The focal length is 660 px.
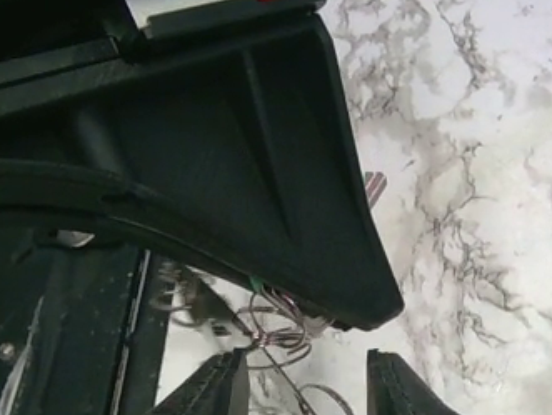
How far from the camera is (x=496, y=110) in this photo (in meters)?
0.51

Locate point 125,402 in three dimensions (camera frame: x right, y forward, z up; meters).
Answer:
(-0.095, 0.411, -0.124)

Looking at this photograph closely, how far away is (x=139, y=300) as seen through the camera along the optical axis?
1.511 feet

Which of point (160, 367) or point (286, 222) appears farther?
point (160, 367)

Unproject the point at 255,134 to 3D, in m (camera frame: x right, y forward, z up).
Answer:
(-0.005, 0.161, 0.017)

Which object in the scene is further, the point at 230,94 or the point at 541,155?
the point at 541,155

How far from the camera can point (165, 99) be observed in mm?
156

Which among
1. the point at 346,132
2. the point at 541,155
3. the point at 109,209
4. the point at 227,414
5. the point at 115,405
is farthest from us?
the point at 541,155

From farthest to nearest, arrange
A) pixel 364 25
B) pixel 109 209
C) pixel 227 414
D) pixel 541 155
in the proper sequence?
pixel 364 25, pixel 541 155, pixel 109 209, pixel 227 414

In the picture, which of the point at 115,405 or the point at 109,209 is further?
the point at 115,405

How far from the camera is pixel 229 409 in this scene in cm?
12.7

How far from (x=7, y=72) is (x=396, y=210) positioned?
36.8 cm

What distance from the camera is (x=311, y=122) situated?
174 millimetres

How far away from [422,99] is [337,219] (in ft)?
1.28

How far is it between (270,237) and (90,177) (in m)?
0.05

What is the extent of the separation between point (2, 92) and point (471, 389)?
12.65 inches

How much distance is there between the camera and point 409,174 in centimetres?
48.7

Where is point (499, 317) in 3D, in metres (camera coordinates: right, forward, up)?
(0.141, 0.398, -0.069)

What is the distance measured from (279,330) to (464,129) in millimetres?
224

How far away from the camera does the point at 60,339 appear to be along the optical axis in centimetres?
44.7

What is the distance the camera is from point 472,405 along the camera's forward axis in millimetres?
364

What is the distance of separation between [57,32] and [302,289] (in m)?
0.08

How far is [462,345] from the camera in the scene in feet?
1.28
